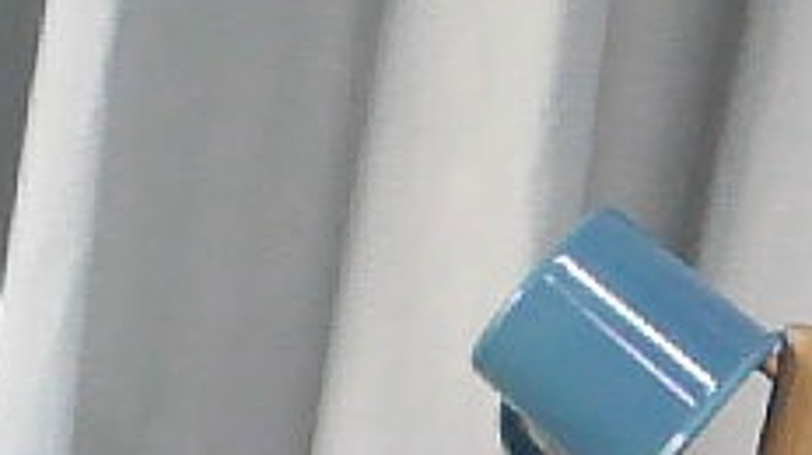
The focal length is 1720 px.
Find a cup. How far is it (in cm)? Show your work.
Pixel: (610, 351)
Edges: (521, 282), (691, 439)
Apparent size = sqrt((691 - 521)^2 + (439 - 282)^2) = 231 px
Actual size ≈ 6.8 cm
Depth = focal length * actual size / apparent size = 1720 * 6.8 / 231 = 50.6 cm
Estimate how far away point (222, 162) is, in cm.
67.5
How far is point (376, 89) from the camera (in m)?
0.656
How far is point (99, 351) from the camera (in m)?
0.666
